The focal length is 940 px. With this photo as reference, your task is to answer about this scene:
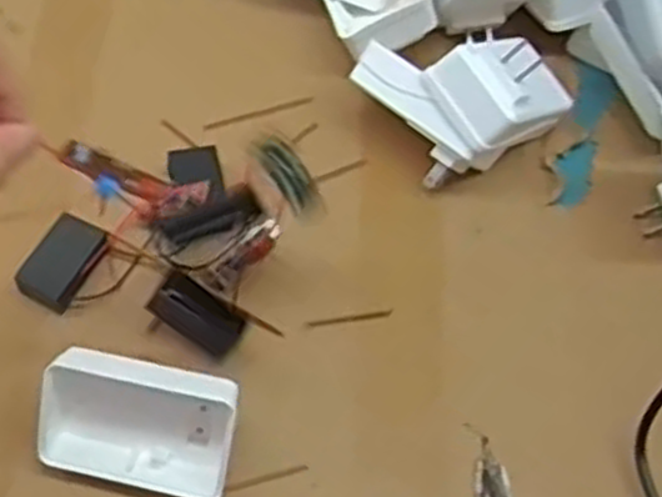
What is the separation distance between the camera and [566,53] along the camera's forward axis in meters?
0.614

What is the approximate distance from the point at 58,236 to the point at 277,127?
152 millimetres

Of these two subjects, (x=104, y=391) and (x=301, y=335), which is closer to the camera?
(x=104, y=391)

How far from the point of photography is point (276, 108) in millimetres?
570

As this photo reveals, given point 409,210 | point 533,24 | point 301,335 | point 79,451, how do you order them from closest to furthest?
point 79,451 → point 301,335 → point 409,210 → point 533,24

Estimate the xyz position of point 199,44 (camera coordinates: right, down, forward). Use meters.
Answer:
(-0.084, -0.129, 0.592)

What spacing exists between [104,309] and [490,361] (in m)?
0.202

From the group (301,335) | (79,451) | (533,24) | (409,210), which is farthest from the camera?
(533,24)

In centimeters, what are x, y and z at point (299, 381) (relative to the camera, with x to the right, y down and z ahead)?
(-1.7, 6.8, 47.9)

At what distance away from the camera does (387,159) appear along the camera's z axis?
1.831 feet

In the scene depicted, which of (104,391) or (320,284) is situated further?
(320,284)

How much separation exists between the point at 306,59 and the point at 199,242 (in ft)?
0.504

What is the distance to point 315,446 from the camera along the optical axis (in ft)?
1.518

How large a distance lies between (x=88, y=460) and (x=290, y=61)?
0.282 meters

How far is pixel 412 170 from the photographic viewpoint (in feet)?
1.825

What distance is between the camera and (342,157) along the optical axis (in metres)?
0.555

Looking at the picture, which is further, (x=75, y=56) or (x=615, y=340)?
(x=75, y=56)

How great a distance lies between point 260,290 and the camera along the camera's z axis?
0.501 m

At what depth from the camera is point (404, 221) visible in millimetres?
541

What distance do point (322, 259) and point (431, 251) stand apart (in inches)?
2.37

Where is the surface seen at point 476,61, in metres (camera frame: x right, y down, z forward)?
(0.073, -0.097, 0.512)

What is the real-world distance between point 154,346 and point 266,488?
96 millimetres

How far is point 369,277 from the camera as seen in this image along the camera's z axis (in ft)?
1.702
